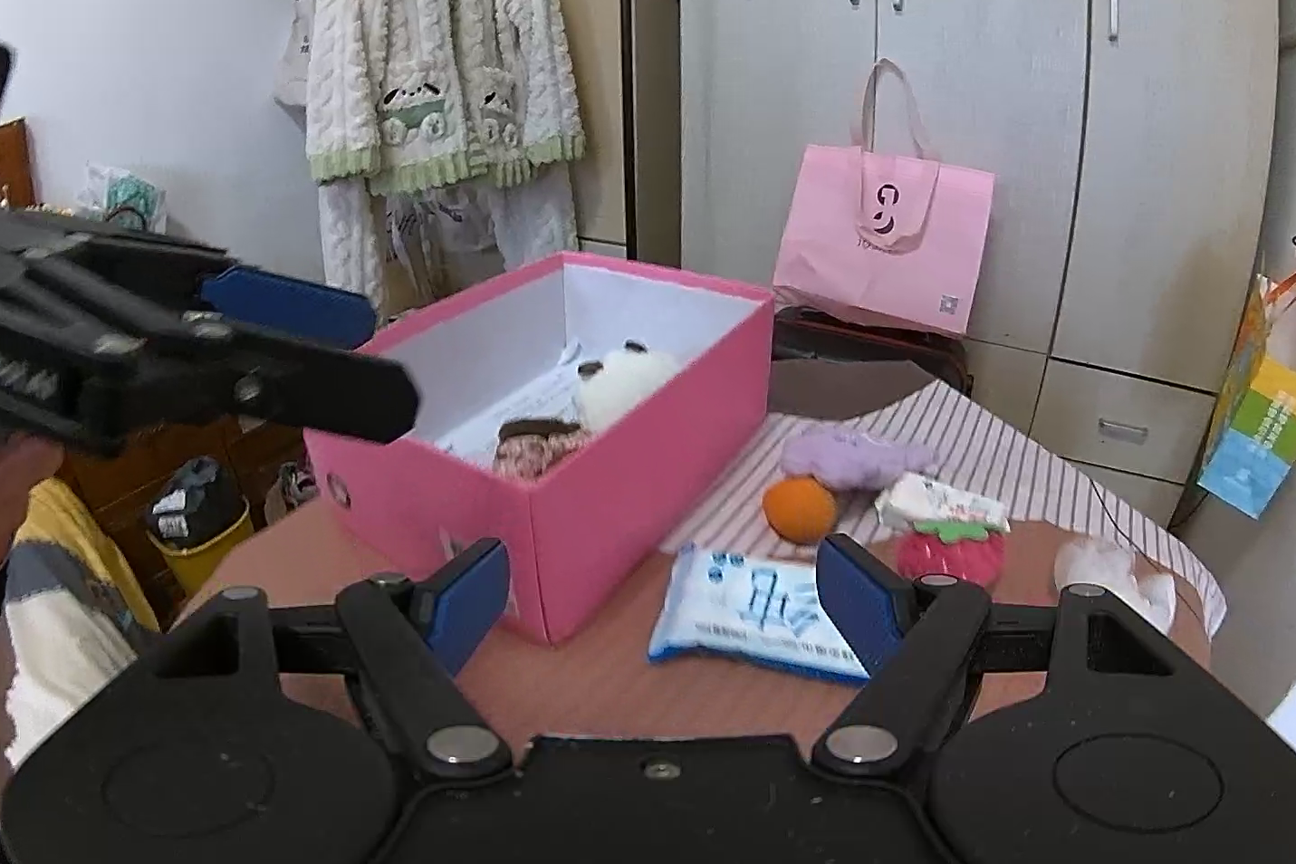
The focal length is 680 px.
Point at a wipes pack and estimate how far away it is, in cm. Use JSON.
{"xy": [756, 605], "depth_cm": 34.6}
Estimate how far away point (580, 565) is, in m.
0.339
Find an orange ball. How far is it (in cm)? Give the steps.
Position in the image: (799, 507)
Edges: (772, 530), (827, 489)
Size in pixels = sqrt((827 - 772)**2 + (530 - 489)**2) = 69 px
Real size ~ 4.3 cm
Depth = focal length * real size / size in pixels = 680 * 4.3 / 69 = 42.4 cm
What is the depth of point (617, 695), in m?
0.314
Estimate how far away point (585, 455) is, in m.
0.316
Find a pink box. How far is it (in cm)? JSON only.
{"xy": [561, 474], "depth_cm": 30.2}
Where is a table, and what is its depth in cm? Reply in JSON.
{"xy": [616, 673], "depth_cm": 32.7}
